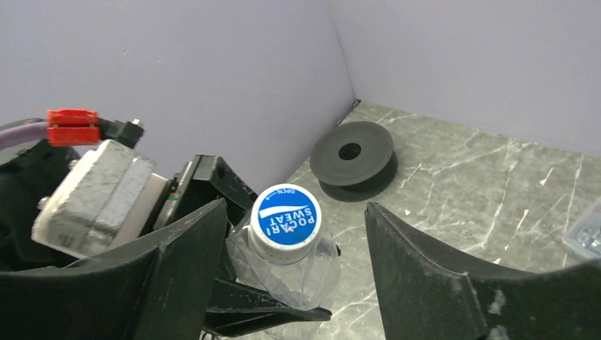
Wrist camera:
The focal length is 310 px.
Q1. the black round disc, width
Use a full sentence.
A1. In reality, the black round disc is 18.5 cm wide.

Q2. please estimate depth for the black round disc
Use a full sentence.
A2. The camera sees the black round disc at a depth of 73.8 cm.

